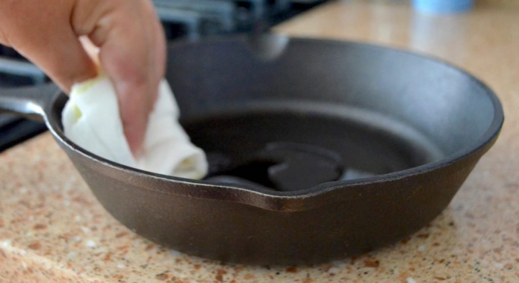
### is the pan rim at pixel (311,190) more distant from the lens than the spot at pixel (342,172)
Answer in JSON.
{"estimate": false}

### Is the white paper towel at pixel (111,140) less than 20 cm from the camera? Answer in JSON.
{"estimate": false}

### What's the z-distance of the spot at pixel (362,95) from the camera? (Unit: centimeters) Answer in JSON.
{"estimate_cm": 67.7}

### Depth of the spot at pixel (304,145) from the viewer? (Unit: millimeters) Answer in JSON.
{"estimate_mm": 628}

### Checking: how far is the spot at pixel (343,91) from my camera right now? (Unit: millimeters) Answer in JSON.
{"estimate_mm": 686}

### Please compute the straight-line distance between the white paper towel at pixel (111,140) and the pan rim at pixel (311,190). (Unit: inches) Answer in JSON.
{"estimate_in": 6.5}

